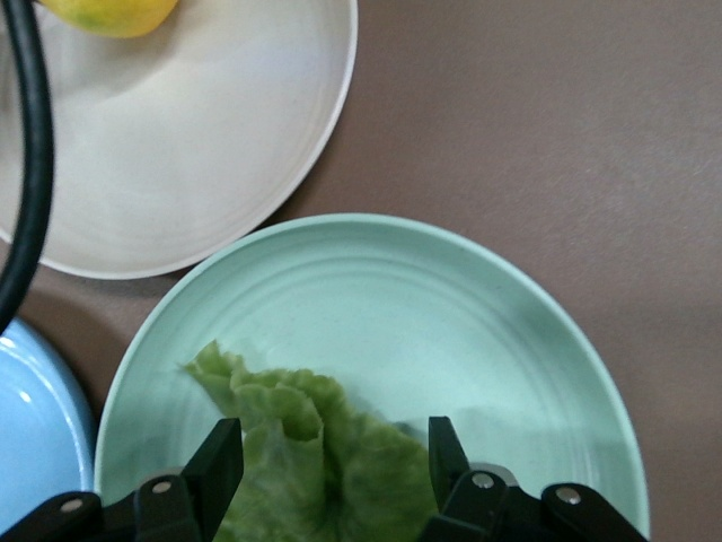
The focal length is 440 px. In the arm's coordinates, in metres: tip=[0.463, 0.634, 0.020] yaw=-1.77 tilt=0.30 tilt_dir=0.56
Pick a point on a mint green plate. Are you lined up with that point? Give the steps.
Mint green plate: at (451, 316)
Where the gripper would land: (335, 431)
Error right in the picture ≈ 0.044 m
Error up in the picture ≈ 0.043 m
Picture right, in the arm's axes = (cos(yaw), sin(yaw)) = (cos(-1.77), sin(-1.77)) = (-0.198, -0.980)
Picture up, in the arm's axes = (-sin(yaw), cos(yaw)) = (0.980, -0.198)
Move = error right · picture right + error up · picture up = 0.044 · (-0.198, -0.980) + 0.043 · (0.980, -0.198) = (0.033, -0.052) m
Target = tip + move = (0.463, 0.634) + (0.033, -0.052) = (0.496, 0.582) m
Length of the move = √(0.033² + (-0.052)²) = 0.062 m
Lined up (within 0.02 m)? 0.062 ≥ 0.02, so no
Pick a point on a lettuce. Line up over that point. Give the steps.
Lettuce: at (304, 452)
Where the gripper would land: (335, 431)
Error right in the picture ≈ -0.008 m
Error up in the picture ≈ -0.005 m
Picture right, in the arm's axes = (cos(yaw), sin(yaw)) = (cos(-1.77), sin(-1.77)) = (-0.198, -0.980)
Picture up, in the arm's axes = (-sin(yaw), cos(yaw)) = (0.980, -0.198)
Move = error right · picture right + error up · picture up = -0.008 · (-0.198, -0.980) + (-0.005) · (0.980, -0.198) = (-0.003, 0.009) m
Target = tip + move = (0.463, 0.634) + (-0.003, 0.009) = (0.460, 0.643) m
Length of the move = √((-0.003)² + 0.009²) = 0.009 m
Lined up already (within 0.02 m)? 0.009 < 0.02, so yes
